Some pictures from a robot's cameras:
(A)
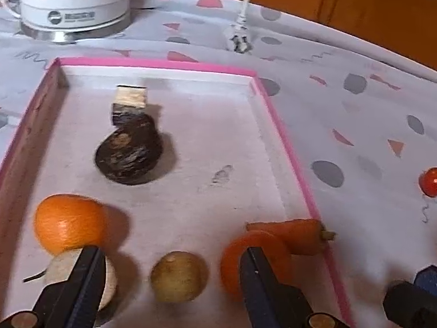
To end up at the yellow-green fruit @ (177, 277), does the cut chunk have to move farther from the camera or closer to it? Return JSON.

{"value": "closer"}

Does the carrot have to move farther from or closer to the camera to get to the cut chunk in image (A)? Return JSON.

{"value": "farther"}

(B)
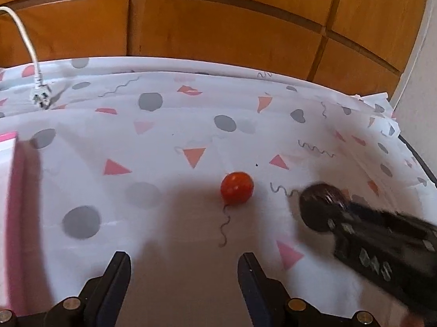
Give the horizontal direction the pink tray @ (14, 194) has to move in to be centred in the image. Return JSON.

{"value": "right"}

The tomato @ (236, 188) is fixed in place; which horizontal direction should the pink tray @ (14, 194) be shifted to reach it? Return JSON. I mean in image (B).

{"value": "right"}

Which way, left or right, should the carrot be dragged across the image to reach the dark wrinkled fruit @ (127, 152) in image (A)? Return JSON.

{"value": "left"}

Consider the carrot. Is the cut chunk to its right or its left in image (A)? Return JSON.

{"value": "left"}

